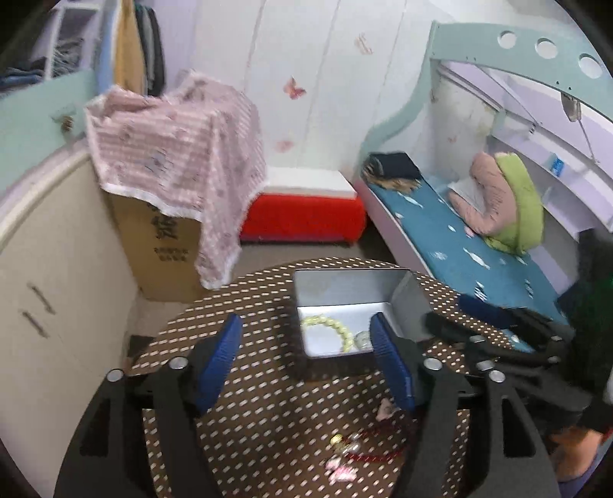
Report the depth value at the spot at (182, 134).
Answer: Approximately 518 millimetres
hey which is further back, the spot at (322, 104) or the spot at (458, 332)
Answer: The spot at (322, 104)
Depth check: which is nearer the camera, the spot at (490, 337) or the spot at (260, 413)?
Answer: The spot at (260, 413)
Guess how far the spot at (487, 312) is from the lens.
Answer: Approximately 154 millimetres
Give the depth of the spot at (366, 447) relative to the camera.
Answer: Approximately 167 millimetres
